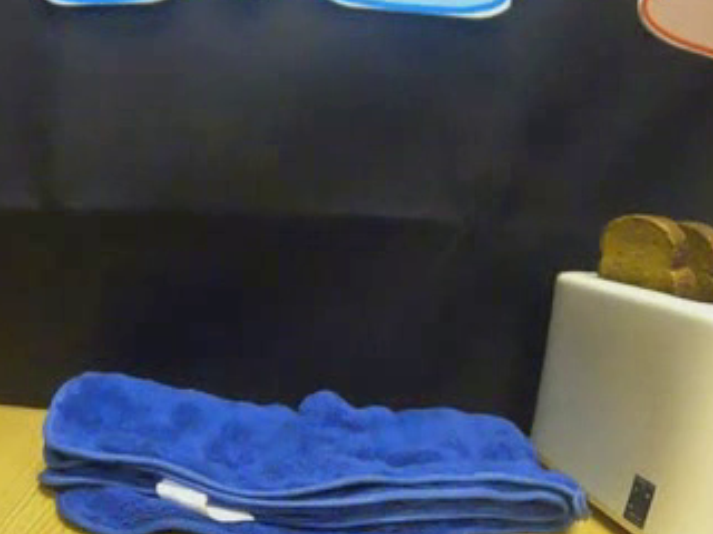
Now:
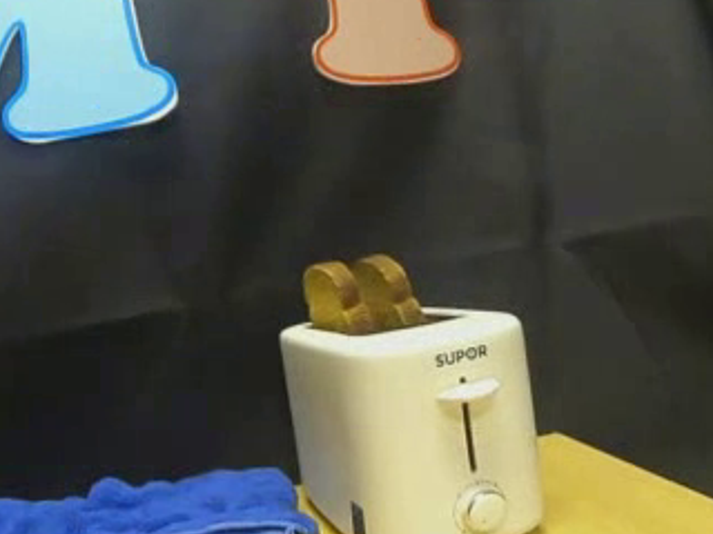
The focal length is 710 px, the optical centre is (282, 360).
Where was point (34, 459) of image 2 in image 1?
[244, 357]
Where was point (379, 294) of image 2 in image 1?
[703, 263]
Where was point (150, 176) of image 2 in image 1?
[453, 77]
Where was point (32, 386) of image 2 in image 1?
[268, 274]
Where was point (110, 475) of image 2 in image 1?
[328, 389]
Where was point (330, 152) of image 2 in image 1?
[630, 105]
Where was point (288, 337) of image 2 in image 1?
[573, 283]
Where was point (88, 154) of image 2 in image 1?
[392, 35]
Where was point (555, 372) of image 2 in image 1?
out of view
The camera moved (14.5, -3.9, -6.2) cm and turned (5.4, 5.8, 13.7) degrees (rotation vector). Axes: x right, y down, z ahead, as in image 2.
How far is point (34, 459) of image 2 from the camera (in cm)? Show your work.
Same point in image 1: (244, 357)
Lens distortion: too large to triangulate
Depth by eye ≈ 60.9 cm
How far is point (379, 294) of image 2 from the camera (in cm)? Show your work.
Same point in image 1: (703, 263)
Lens distortion: too large to triangulate
Depth by eye ≈ 50.1 cm
